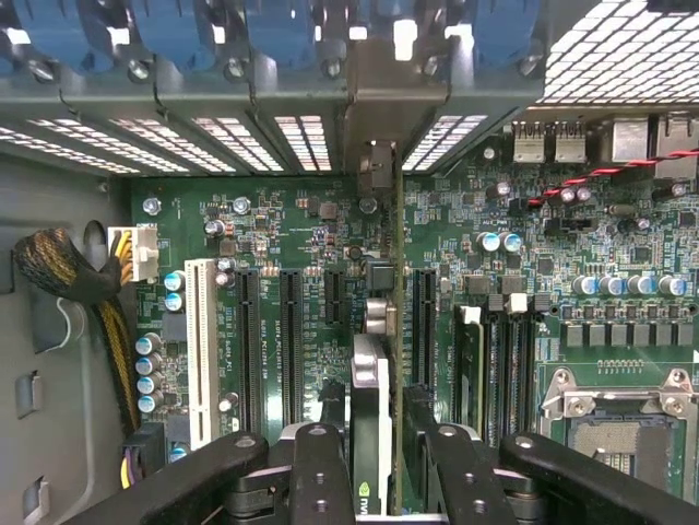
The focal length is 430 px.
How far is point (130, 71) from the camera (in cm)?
8.9
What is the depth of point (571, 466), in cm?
9.0
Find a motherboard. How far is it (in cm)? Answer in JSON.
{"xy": [547, 316], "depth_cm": 20.4}
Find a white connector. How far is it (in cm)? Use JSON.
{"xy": [144, 235], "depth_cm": 18.8}
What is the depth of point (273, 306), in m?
0.203
